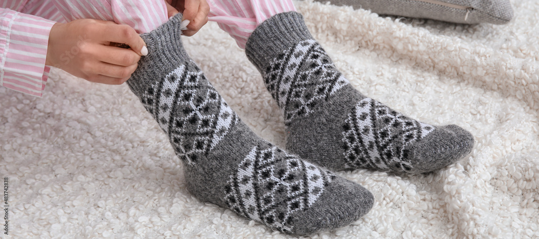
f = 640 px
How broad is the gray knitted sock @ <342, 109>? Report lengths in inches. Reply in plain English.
The gray knitted sock @ <342, 109> is approximately 4.2 in in width.
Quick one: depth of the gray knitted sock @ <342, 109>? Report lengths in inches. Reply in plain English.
Judging by eye, the gray knitted sock @ <342, 109> is 31.6 in from the camera.
